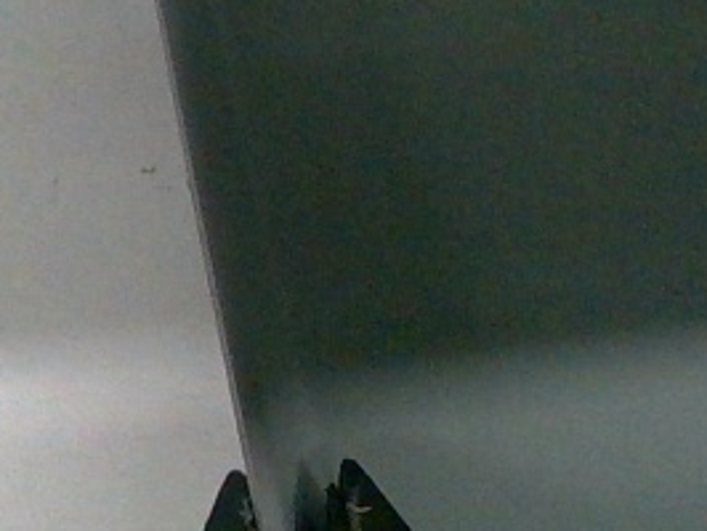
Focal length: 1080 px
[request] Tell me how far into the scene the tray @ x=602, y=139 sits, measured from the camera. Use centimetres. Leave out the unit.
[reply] 13.3
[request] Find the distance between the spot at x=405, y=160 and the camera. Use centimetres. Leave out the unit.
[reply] 12.7
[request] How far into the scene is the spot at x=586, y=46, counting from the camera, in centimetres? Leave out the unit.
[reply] 14.0
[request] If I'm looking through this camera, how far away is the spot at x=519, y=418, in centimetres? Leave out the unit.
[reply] 11.3
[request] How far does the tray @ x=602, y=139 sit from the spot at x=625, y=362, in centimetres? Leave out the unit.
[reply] 2.9
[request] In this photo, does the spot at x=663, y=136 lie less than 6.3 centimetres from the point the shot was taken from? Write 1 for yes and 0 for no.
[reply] 0
